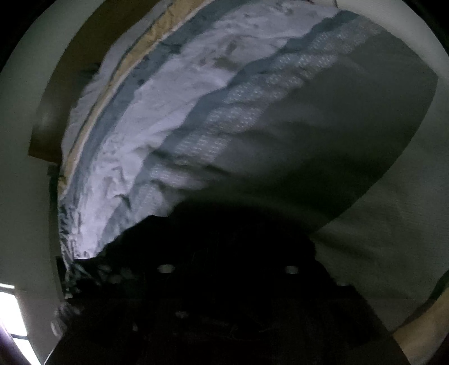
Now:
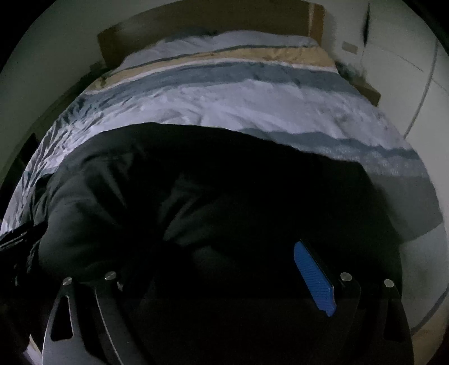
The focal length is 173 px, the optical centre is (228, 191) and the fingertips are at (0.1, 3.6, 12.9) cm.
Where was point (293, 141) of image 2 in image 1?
[184, 135]
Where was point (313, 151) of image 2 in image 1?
[204, 128]
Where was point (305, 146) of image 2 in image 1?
[195, 131]
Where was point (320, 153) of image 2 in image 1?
[211, 123]
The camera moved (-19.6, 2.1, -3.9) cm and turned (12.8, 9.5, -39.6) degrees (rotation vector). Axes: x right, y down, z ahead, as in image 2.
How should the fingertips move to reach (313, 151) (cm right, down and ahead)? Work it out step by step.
In image 1: (204, 128)
Lens distortion: too large to triangulate
Depth by eye ≈ 30.0 cm
Right of the camera ≈ 16.5 cm
Down from the camera ≈ -7.7 cm
Offset = (right, down, depth) - fingertips = (16.5, -7.7, 30.0) - (0.1, 3.6, 12.9) = (16.4, -11.3, 17.1) cm
Between the fingers? no
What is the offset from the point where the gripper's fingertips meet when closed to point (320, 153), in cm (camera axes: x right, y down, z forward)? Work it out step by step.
In image 1: (211, 123)
Lens distortion: too large to triangulate
Depth by eye ≈ 29.6 cm
Right of the camera ≈ 17.9 cm
Down from the camera ≈ -7.4 cm
Offset = (right, down, depth) - fingertips = (17.9, -7.4, 29.6) - (0.1, 3.6, 12.9) = (17.8, -11.0, 16.7) cm
Between the fingers? no
